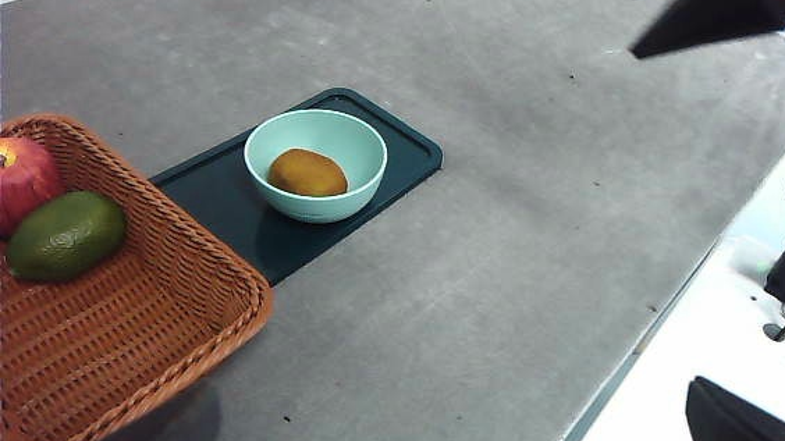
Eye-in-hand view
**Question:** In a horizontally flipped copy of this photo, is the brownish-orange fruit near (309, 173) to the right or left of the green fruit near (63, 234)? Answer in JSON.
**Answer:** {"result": "left"}

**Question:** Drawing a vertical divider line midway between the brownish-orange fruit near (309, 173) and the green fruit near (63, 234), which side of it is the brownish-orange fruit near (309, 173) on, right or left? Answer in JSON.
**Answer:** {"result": "right"}

